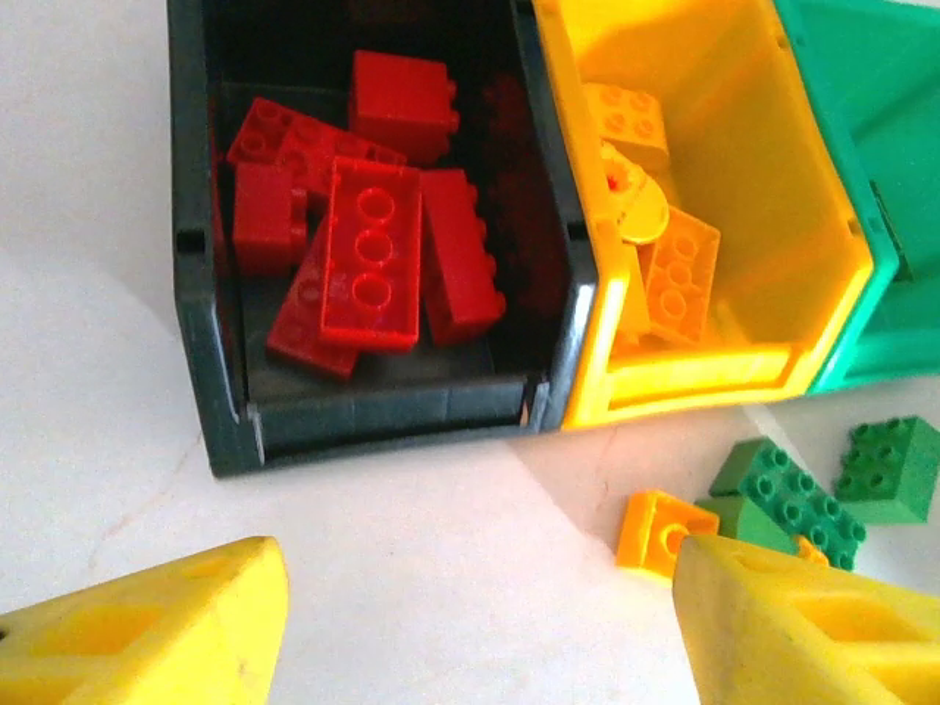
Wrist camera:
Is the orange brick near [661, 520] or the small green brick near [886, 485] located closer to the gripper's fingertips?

orange brick

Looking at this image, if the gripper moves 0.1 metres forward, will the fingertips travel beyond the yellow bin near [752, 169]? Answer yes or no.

no

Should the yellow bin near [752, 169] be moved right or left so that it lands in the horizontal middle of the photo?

left

